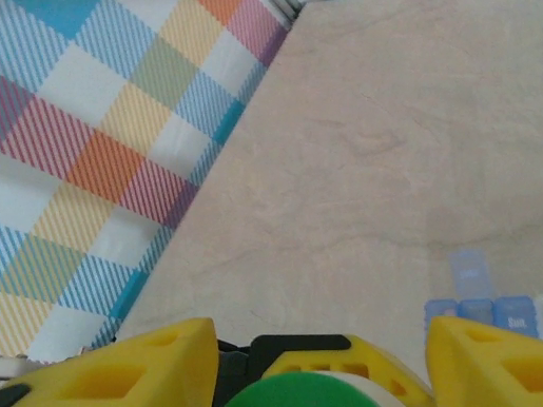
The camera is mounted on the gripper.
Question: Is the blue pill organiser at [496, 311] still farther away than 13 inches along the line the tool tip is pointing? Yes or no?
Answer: no

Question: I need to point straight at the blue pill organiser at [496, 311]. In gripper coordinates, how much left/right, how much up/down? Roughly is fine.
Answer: right 5 inches, then down 6 inches

